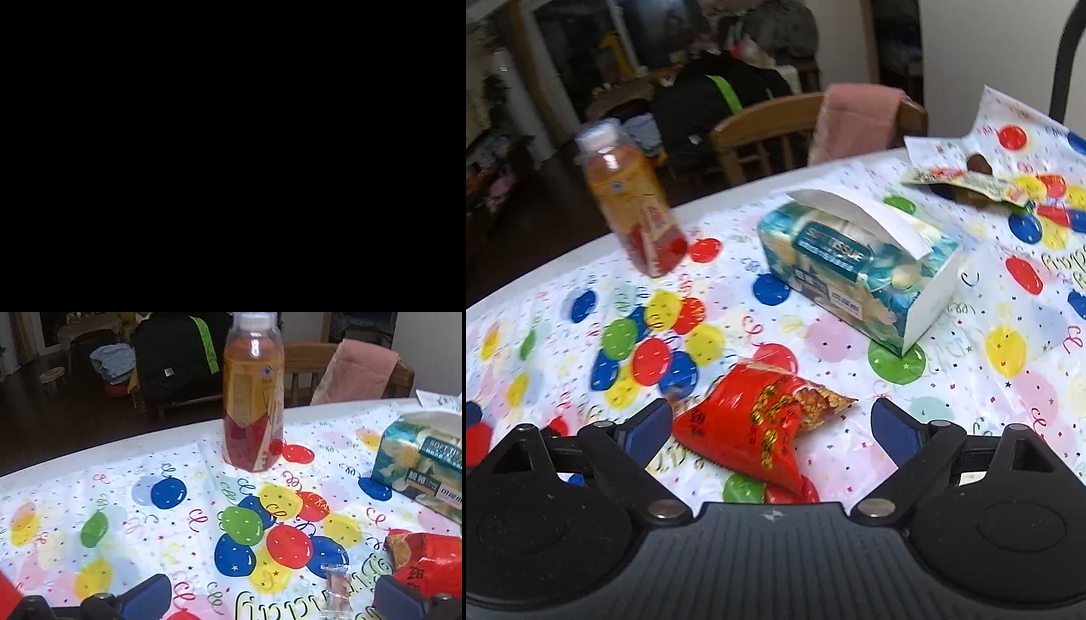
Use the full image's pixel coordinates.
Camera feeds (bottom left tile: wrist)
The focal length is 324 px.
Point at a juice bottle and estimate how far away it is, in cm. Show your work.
Location: (254, 389)
Opposite edges: (222, 389), (284, 390)
Apparent size = sqrt((284 - 222)^2 + (390 - 389)^2) = 62 px
True size: about 6.6 cm
Distance from the camera = focal length * true size / apparent size = 324 * 6.6 / 62 = 34.5 cm
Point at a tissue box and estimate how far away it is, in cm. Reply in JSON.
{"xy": [439, 472], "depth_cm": 31.4}
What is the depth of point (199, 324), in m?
1.48
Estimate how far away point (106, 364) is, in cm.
196.7
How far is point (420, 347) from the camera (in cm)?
91.4
